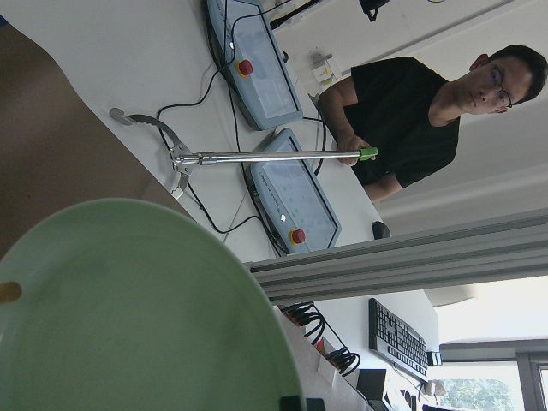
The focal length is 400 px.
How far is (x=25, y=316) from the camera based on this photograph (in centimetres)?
20.9

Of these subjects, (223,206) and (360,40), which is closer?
(223,206)

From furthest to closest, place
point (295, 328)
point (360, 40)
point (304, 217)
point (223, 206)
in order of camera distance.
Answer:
point (360, 40) → point (304, 217) → point (223, 206) → point (295, 328)

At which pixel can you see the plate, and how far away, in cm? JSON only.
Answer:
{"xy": [128, 316], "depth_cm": 22.1}

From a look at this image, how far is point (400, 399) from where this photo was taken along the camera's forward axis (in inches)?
38.54

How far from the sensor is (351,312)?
3.293 feet

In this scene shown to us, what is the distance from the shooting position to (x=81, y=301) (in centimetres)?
21.9

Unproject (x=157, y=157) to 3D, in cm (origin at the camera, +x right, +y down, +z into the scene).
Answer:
(-17.8, -7.5, 60.6)

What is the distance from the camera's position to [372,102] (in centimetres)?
137.3

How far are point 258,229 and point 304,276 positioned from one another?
1.021ft

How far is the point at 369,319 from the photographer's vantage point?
1.09 metres

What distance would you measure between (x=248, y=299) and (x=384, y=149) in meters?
1.30

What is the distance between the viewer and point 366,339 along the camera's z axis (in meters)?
1.04

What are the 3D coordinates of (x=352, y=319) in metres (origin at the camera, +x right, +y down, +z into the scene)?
(0.197, 0.283, 0.999)

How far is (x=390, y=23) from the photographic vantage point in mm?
2046

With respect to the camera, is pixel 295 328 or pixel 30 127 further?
pixel 295 328

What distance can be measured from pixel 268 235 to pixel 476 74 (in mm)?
913

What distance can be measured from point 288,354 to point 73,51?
50.7cm
